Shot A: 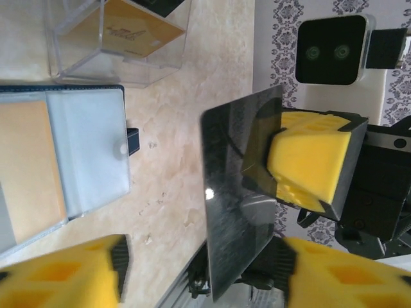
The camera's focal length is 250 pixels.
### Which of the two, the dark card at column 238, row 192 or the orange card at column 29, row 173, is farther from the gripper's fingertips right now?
the orange card

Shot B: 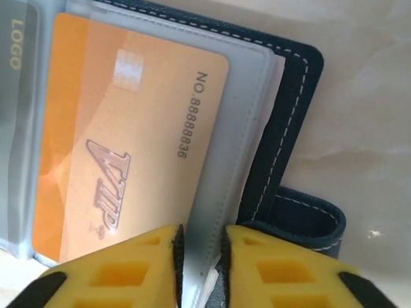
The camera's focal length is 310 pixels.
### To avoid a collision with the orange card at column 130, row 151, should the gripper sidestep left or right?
right

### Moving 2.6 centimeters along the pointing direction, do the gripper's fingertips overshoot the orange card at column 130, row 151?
yes

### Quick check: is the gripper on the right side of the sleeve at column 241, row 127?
no

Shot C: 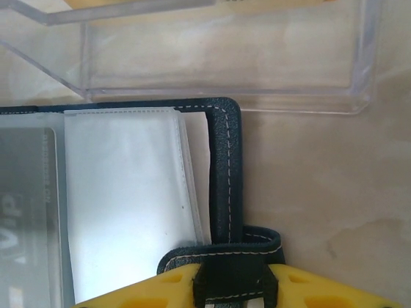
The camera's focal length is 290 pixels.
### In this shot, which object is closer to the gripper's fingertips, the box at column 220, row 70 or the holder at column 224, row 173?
the holder

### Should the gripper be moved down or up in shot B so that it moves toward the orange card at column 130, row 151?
up

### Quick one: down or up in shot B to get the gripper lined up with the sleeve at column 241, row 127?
up

